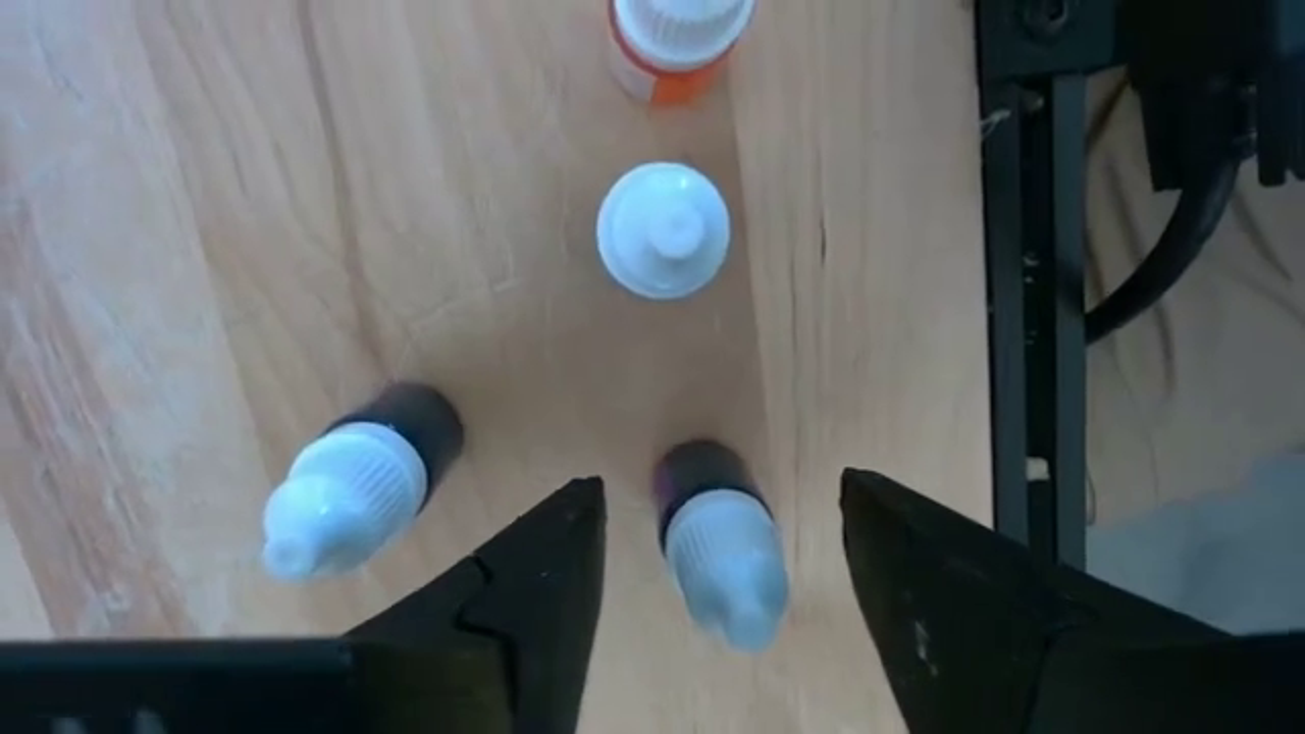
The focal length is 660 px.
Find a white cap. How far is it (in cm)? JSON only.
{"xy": [663, 215], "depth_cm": 7.3}
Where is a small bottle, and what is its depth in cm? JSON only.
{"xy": [351, 496], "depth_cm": 8.1}
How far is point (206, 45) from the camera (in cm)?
10.4
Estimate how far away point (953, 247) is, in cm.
12.0
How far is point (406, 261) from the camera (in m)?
0.114
